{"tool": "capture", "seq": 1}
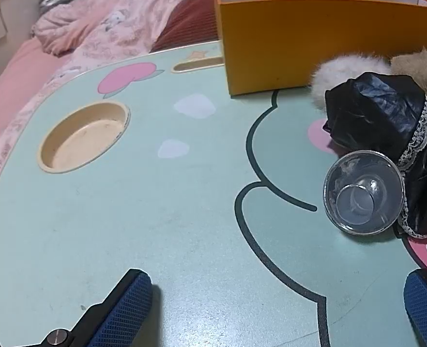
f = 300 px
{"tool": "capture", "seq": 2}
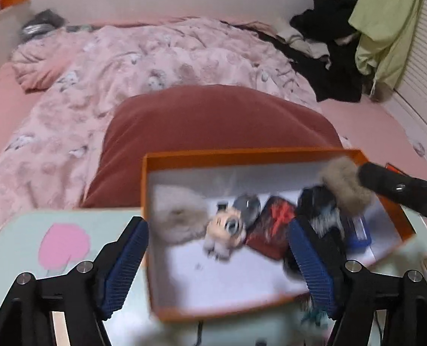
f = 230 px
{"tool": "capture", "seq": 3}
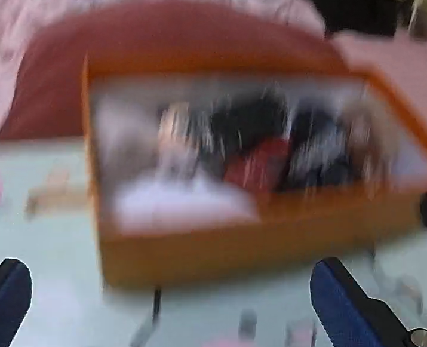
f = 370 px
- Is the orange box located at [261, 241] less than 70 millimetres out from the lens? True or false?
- false
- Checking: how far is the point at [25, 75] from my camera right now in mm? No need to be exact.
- 276 millimetres
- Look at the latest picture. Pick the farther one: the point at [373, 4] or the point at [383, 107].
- the point at [373, 4]
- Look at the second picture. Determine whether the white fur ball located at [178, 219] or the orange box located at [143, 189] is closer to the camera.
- the orange box
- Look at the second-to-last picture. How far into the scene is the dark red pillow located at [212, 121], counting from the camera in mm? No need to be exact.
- 256 millimetres
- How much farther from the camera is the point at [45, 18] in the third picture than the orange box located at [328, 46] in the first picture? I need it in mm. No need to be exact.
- 283 millimetres
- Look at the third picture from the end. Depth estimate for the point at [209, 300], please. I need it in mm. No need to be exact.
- 114 millimetres
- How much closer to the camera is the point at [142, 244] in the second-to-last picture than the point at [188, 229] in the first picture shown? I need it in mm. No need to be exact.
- 38 millimetres
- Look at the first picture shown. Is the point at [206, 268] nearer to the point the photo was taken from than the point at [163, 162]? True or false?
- true
